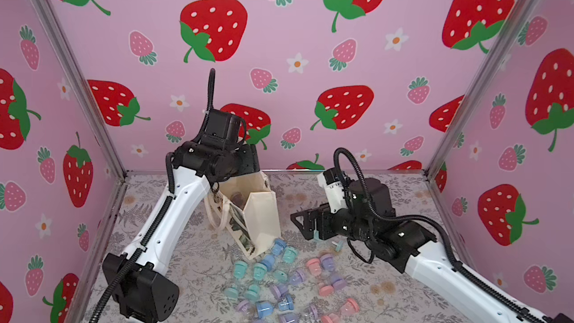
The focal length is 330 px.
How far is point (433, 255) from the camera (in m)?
0.518
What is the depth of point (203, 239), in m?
1.049
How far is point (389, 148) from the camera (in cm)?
120.3
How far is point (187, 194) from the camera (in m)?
0.543
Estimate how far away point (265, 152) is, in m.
1.195
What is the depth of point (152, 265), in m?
0.491
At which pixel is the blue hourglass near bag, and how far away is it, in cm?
(279, 245), 101.0 cm
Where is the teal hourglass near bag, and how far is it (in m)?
(258, 273), 0.938 m
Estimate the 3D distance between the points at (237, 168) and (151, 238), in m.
0.275
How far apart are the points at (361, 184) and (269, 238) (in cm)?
49.8
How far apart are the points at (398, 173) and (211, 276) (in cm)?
81.0
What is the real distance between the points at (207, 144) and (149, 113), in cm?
55.8
